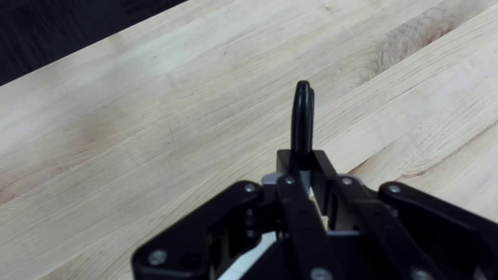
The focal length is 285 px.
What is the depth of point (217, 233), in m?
0.098
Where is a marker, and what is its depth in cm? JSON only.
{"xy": [302, 116], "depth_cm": 15.9}
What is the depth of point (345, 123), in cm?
36.1
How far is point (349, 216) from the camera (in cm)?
11.0
